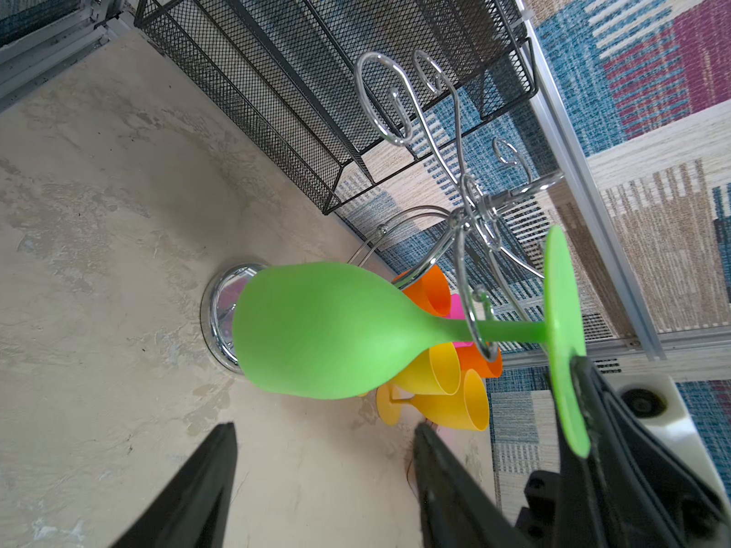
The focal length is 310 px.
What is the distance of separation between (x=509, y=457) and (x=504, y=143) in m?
0.77

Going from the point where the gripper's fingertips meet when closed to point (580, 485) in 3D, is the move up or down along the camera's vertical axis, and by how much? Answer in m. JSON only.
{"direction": "down", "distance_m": 0.023}

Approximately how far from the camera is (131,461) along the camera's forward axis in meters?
0.27

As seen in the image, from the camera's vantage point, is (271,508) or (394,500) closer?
(271,508)

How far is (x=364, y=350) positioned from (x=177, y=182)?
14.48 inches

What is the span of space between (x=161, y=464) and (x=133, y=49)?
500 millimetres

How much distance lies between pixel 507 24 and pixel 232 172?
0.40m

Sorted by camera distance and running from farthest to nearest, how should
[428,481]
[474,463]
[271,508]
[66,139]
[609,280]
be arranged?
[474,463] > [609,280] > [271,508] > [66,139] > [428,481]

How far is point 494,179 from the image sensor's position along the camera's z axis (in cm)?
56.8

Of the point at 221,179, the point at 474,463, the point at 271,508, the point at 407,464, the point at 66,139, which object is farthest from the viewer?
the point at 474,463

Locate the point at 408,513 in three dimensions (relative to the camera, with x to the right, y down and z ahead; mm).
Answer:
(69, 388, 555)

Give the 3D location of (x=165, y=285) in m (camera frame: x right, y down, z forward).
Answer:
(-0.239, 0.013, 0.338)

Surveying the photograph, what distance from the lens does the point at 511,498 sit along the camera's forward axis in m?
0.85

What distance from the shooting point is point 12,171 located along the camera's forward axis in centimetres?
25.3

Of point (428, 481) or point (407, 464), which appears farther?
point (407, 464)

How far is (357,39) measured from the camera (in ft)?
1.39

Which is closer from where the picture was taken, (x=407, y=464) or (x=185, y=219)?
(x=185, y=219)

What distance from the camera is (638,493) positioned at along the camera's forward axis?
116 millimetres

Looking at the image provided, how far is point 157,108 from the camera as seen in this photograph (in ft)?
1.27

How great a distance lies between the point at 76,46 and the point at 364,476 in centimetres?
69.5

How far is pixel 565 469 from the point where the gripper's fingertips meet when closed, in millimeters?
94

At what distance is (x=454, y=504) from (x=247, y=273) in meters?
0.40

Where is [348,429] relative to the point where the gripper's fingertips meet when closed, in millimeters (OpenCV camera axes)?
(-18, 185, 404)

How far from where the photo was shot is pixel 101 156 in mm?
318

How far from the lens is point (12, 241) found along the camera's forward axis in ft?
0.80

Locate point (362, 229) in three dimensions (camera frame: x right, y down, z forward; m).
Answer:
(-0.011, -0.094, 0.692)

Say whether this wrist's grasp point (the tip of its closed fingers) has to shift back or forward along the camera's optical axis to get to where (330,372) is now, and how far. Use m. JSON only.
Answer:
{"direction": "forward", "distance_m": 0.074}
